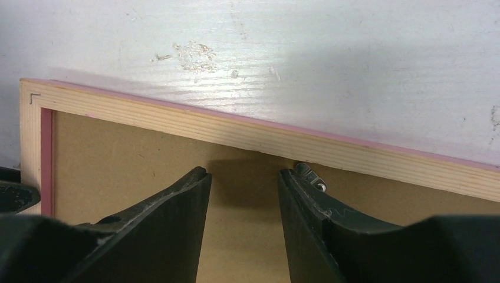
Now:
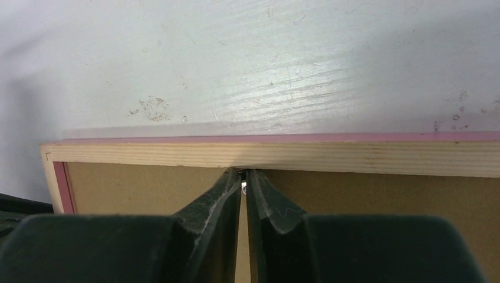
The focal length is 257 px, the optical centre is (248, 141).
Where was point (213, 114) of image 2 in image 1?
[273, 73]
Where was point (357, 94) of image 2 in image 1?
[433, 73]
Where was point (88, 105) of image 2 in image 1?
[89, 40]
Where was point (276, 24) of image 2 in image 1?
out of view
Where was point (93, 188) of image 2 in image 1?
[86, 147]
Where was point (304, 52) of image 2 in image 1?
[392, 23]
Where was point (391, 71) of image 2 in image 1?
[469, 56]
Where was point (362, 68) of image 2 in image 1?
[444, 48]
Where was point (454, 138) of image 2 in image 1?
out of view
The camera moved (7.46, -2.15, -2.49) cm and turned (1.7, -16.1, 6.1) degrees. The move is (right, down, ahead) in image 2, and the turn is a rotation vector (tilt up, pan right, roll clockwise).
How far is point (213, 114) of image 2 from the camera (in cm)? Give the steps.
In image 1: (273, 73)
Lens distortion: small
Without the rotation = (273, 73) rotated by (-1.7, 16.1, -6.1) degrees = (342, 71)
Parallax in x = 342 - 213 = 129 px
Pixels from centre = 342 - 248 = 94 px
Depth = (focal length * move right - pixels from centre * move ahead) / parallax = (257 * 7.46 - 94 * (-2.49)) / 129 = (1917.22 - (-234.06)) / 129 = 2151.28 / 129 = 16.7 cm
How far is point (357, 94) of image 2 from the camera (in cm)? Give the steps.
In image 1: (433, 73)
Lens distortion: small
Without the rotation = (433, 73) rotated by (-1.7, 16.1, -6.1) degrees = (560, 32)
Parallax in x = 560 - 357 = 203 px
Pixels from centre = 560 - 248 = 312 px
Depth = (focal length * move right - pixels from centre * move ahead) / parallax = (257 * 7.46 - 312 * (-2.49)) / 203 = (1917.22 - (-776.88)) / 203 = 2694.1 / 203 = 13.3 cm
